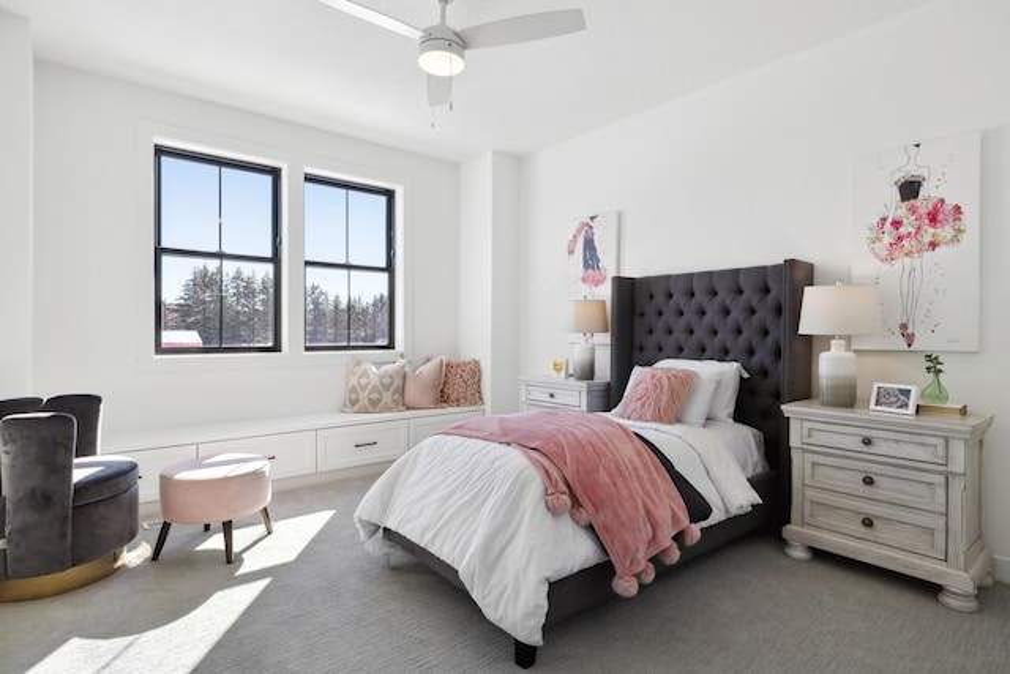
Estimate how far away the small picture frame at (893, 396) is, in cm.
253.3
